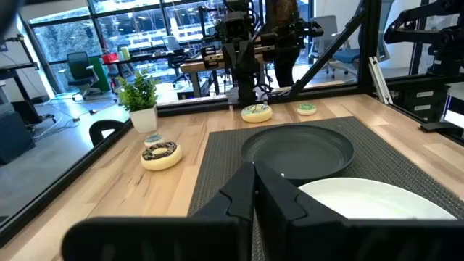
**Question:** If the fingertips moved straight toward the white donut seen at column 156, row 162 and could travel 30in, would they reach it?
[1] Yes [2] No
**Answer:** 1

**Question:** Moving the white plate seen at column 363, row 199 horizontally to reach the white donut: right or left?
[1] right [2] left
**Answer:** 2

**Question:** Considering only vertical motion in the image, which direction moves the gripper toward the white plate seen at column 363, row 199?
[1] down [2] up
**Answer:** 1

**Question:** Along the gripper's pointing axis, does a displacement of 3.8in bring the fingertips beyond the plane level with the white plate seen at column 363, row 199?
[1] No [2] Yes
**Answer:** 1

